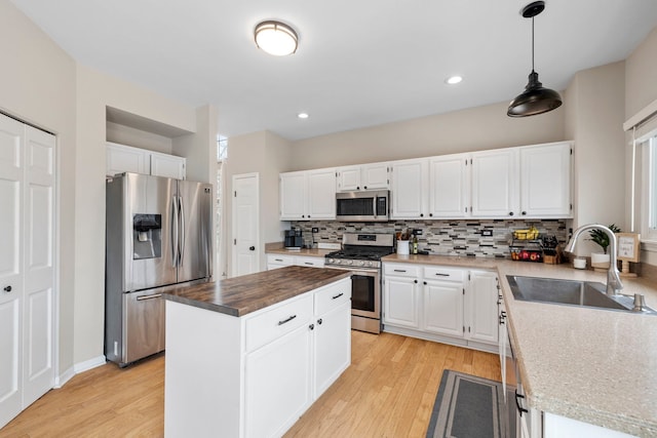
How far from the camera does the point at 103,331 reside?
274 centimetres

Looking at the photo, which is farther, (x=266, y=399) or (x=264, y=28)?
(x=264, y=28)

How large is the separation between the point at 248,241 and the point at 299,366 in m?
2.95

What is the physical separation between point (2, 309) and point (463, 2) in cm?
361

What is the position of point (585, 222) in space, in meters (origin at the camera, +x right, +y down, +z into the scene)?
(2.35, 0.03, 2.61)

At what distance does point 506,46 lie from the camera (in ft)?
7.47

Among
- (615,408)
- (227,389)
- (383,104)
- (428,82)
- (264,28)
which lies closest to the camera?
(615,408)

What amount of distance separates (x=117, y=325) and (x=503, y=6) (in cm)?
400

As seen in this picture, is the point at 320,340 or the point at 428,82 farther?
the point at 428,82

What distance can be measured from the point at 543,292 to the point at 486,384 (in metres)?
0.92

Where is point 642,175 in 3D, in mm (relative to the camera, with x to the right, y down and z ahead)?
(2460, -338, 2234)

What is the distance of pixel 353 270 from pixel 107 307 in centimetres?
259

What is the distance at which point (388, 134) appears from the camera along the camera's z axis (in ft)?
13.6

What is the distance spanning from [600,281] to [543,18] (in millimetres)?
1851

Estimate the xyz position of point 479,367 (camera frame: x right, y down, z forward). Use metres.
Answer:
(1.41, 1.38, 2.65)

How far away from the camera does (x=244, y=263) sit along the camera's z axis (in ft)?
15.0

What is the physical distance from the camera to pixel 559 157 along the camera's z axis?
111 inches

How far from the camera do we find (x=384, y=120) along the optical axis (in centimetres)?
402

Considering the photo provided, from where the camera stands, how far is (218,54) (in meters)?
2.43

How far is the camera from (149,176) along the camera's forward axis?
2789 mm

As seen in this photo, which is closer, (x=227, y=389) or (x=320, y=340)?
(x=227, y=389)

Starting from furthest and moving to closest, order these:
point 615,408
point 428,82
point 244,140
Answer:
point 244,140 > point 428,82 > point 615,408

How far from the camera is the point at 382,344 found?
318cm
